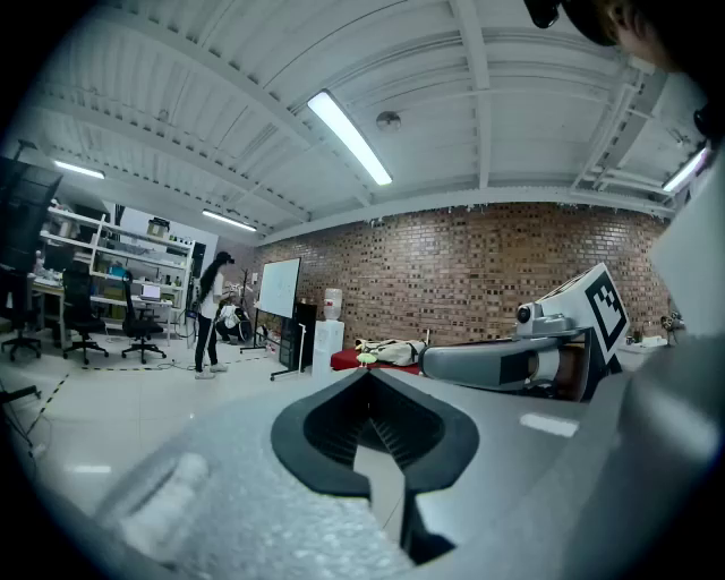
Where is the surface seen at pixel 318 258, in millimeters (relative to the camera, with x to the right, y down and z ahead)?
(-817, -481, 2937)

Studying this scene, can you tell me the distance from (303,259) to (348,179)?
67.21 inches

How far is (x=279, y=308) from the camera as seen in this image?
240.1 centimetres

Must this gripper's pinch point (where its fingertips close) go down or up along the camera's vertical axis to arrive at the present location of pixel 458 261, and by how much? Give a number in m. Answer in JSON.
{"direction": "up", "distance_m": 0.347}

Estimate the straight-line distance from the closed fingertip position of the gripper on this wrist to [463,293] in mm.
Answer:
2006

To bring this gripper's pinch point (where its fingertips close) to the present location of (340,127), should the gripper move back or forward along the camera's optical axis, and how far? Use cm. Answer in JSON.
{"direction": "forward", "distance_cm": 97.2}

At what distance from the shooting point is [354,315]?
2427 millimetres

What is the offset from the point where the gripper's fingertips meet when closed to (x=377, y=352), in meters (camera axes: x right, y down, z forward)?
(0.074, 0.385, 0.966)

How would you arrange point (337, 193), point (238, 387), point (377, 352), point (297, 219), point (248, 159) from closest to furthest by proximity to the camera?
1. point (377, 352)
2. point (238, 387)
3. point (248, 159)
4. point (337, 193)
5. point (297, 219)

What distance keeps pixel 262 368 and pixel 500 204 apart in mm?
3882

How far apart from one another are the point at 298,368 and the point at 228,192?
3.332m

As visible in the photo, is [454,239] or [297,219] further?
[297,219]

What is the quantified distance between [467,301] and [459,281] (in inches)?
9.81

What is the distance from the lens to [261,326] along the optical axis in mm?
3138

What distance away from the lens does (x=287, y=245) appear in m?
3.502

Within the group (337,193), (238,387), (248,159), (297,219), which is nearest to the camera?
(238,387)

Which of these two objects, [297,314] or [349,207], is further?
[349,207]

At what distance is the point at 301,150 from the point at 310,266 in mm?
1864

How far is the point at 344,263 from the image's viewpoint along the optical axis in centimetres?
264.2

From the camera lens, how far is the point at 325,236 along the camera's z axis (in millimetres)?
2949

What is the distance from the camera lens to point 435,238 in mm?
2024

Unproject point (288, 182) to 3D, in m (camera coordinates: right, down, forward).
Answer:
(-1.218, -1.636, 2.340)

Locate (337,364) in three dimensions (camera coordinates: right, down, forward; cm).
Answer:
(-19.2, 53.2, 109.5)

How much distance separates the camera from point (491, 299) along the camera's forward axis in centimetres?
162.7

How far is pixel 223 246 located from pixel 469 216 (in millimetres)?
5150

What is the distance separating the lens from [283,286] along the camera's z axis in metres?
2.426
